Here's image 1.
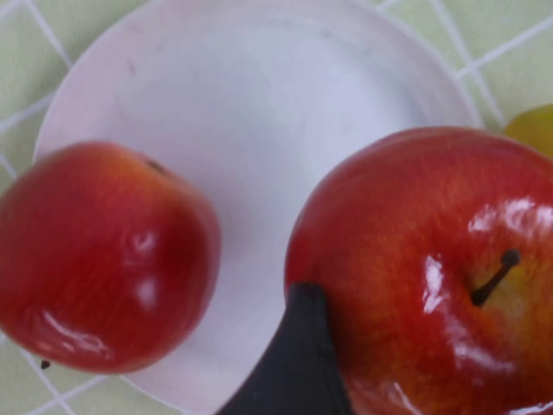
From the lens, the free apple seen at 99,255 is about 15.7 cm away.
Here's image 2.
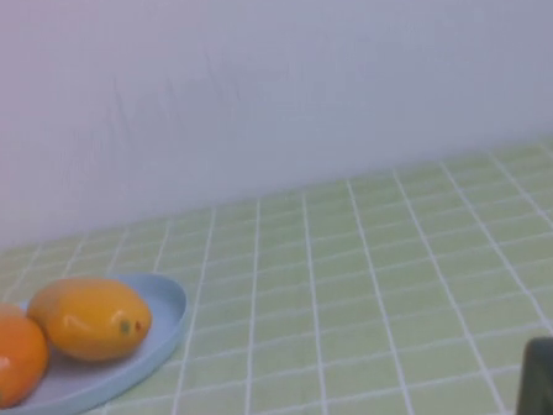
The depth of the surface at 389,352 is 43.8 cm.
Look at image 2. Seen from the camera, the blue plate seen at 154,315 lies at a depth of 53.9 cm.
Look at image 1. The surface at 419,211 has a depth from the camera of 10.1 cm.
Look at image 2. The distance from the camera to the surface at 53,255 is 69.4 cm.
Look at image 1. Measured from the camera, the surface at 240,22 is 21.4 cm away.
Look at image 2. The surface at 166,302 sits 54.6 cm from the camera.
